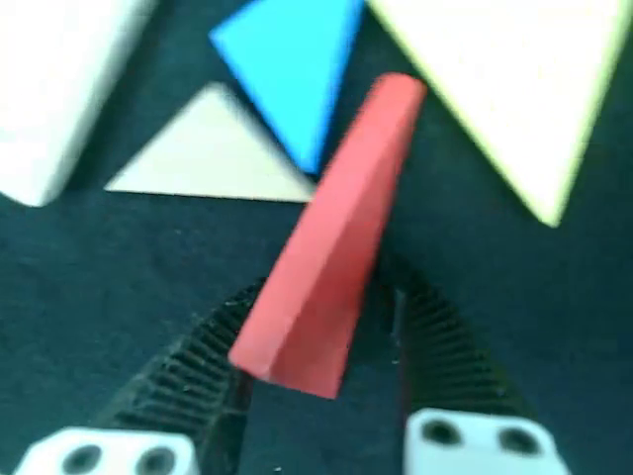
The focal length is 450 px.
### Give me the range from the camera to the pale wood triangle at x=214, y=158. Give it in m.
~0.103 m

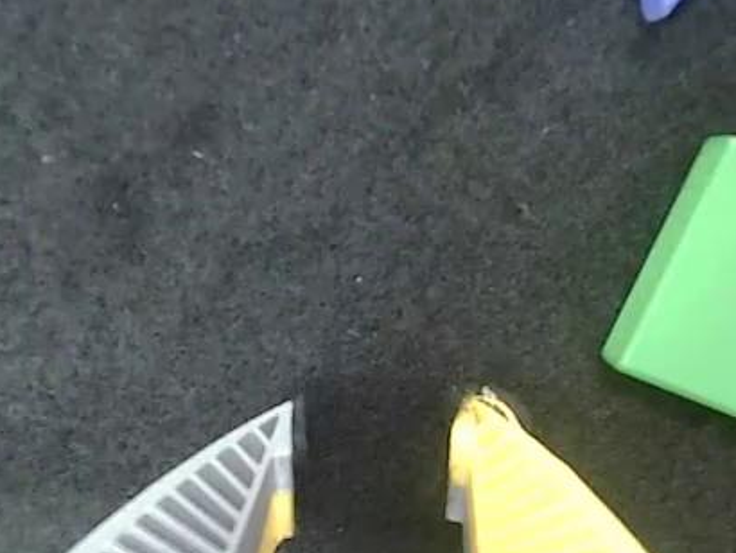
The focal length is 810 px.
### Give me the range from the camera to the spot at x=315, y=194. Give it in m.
~0.136 m

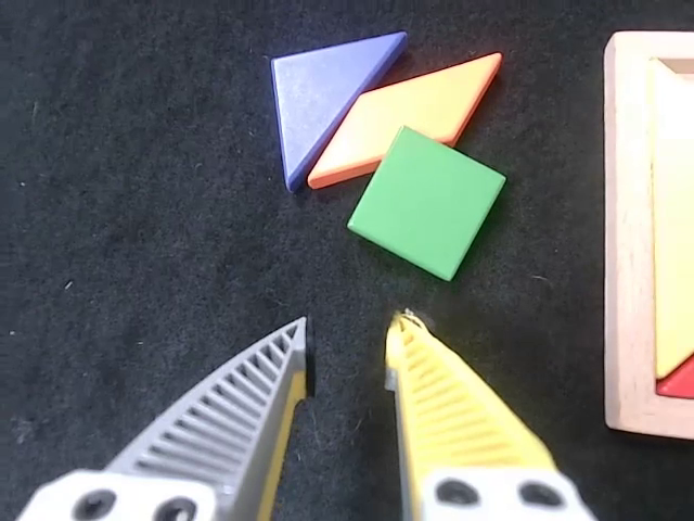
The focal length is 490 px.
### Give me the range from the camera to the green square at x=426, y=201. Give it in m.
~0.145 m

